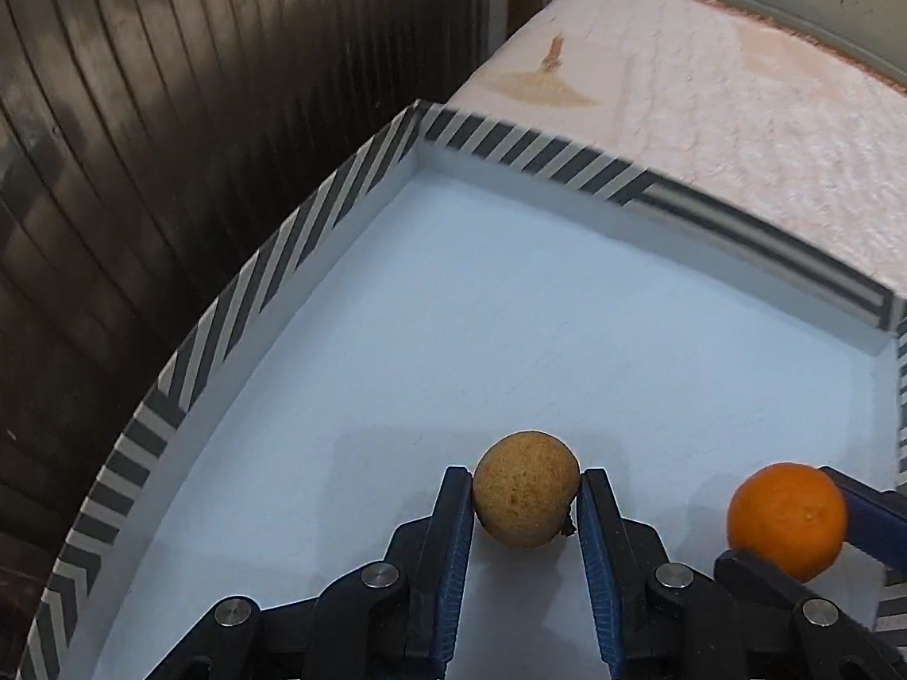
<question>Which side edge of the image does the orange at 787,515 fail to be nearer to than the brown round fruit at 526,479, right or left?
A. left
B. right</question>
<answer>A</answer>
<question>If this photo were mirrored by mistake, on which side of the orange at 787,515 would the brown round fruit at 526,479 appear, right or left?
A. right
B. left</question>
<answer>A</answer>
